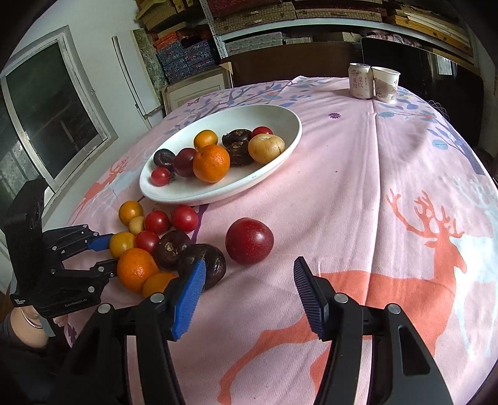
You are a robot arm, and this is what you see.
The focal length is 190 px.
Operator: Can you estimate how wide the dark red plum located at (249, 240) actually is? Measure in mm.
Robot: Something like 37 mm.
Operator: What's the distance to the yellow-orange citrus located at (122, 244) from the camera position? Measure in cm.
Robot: 17.8 cm, roughly.
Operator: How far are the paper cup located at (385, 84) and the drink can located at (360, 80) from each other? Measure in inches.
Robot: Roughly 2.5 in in a straight line.
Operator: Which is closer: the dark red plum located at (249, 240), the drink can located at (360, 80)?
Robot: Going with the dark red plum.
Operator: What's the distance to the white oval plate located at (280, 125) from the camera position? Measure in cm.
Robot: 27.4 cm or so.
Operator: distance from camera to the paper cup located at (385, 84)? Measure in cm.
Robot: 28.2 cm.
